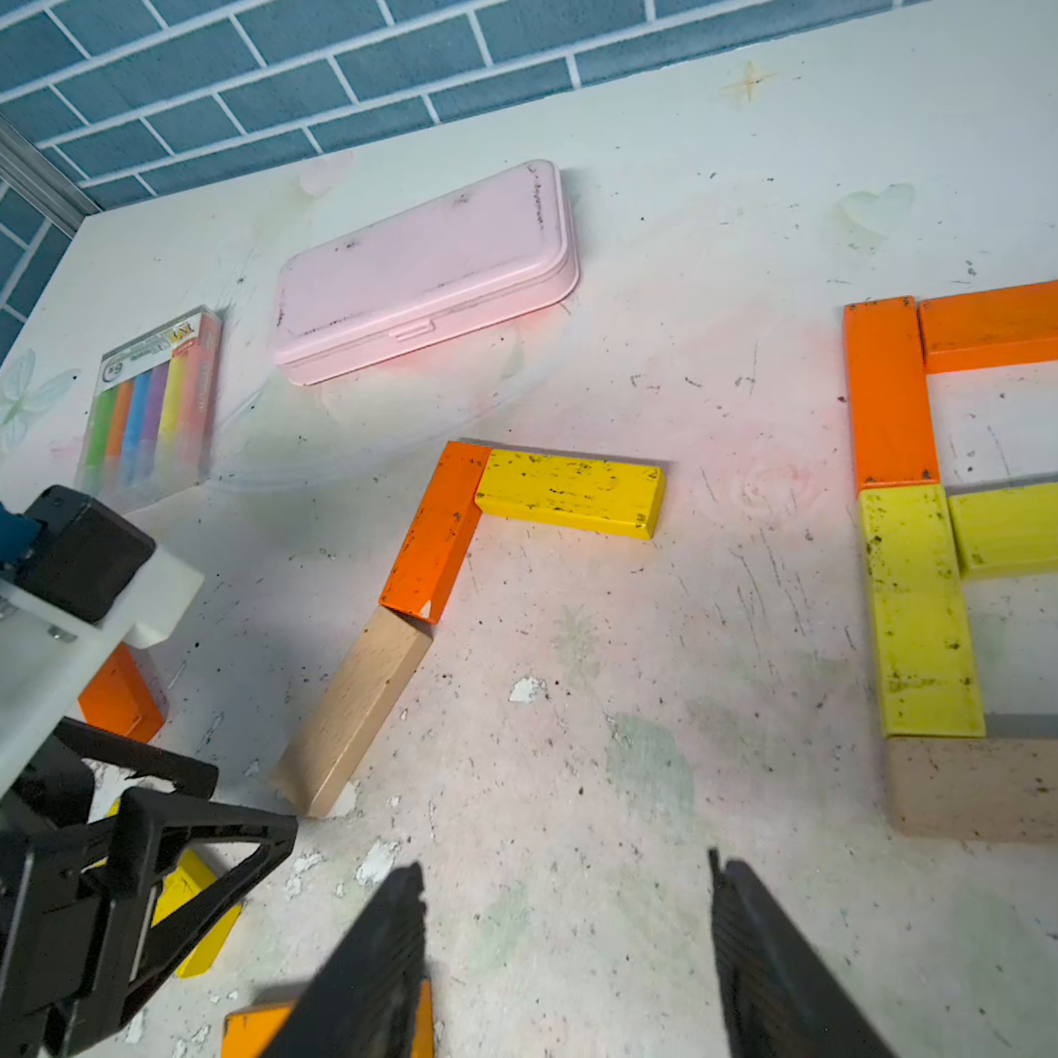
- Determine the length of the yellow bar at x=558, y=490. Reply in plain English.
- The span of the yellow bar at x=558, y=490 along its longest direction is 91 millimetres.
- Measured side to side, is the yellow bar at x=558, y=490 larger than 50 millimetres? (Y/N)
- N
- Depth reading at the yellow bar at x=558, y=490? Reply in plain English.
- Measured from the camera, the yellow bar at x=558, y=490 is 285 millimetres away.
